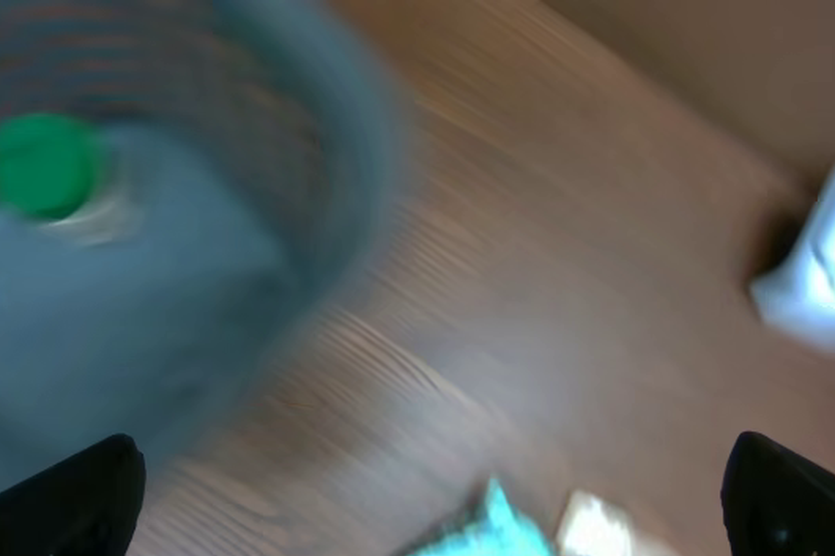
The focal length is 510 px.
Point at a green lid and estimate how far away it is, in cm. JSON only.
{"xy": [41, 155], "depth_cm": 31.6}
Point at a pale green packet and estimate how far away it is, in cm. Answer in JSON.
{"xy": [500, 541], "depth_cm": 41.6}
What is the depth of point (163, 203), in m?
0.408
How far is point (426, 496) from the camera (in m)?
0.421
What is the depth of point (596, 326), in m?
0.470
